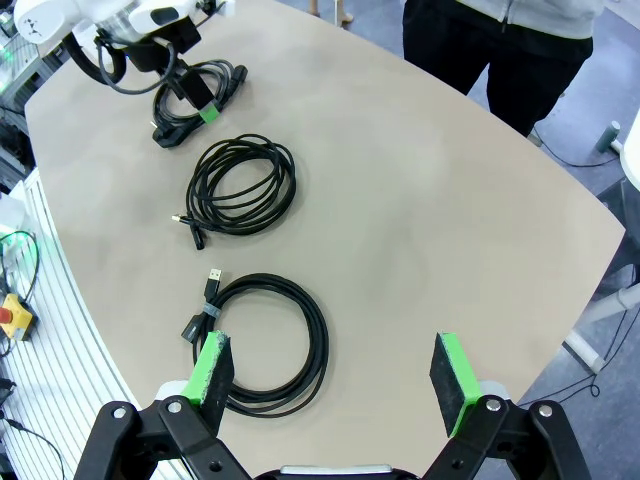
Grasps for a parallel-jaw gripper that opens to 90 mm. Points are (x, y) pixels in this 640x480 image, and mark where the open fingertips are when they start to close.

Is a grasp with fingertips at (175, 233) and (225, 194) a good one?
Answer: Yes

